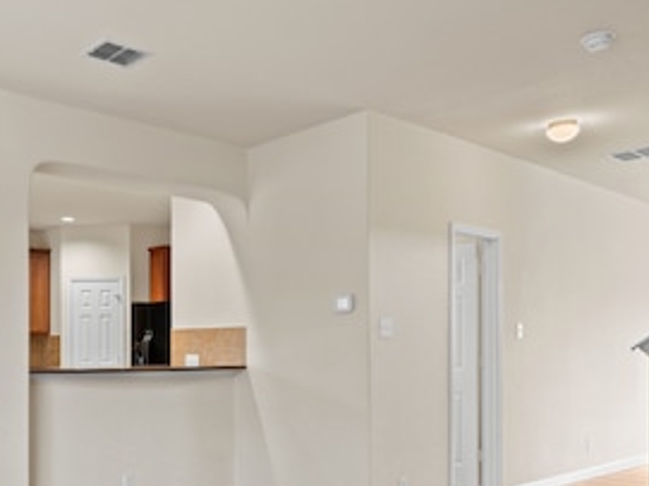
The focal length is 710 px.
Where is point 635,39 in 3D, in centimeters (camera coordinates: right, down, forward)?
(145, -96, 411)

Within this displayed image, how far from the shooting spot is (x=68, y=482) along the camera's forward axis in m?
4.29

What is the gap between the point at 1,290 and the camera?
389cm

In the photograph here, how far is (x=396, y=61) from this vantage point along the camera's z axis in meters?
4.14

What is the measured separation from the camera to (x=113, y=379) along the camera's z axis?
465 centimetres

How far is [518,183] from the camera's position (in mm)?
6328

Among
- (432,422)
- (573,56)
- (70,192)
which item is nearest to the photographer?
(573,56)

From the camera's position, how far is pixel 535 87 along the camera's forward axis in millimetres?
4696

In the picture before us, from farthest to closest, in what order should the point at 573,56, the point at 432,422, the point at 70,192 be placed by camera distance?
the point at 70,192
the point at 432,422
the point at 573,56

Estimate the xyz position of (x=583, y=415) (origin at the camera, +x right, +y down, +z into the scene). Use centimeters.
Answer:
(221, 156, 683)

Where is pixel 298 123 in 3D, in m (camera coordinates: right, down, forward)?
(-0.21, -0.80, 5.10)

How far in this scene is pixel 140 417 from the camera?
4781 millimetres

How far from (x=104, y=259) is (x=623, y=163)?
18.2ft

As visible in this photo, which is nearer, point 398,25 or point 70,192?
point 398,25

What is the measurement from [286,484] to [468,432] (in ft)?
5.60

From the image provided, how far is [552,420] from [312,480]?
8.05 ft

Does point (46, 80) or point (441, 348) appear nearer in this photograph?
point (46, 80)

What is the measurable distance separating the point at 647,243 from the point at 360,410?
14.7 ft

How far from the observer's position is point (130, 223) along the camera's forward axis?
8.65 metres

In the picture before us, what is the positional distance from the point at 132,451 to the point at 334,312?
1.70m

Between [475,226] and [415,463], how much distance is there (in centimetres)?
186

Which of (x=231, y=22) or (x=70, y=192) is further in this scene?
(x=70, y=192)

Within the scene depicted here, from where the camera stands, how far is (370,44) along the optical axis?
3.90 m
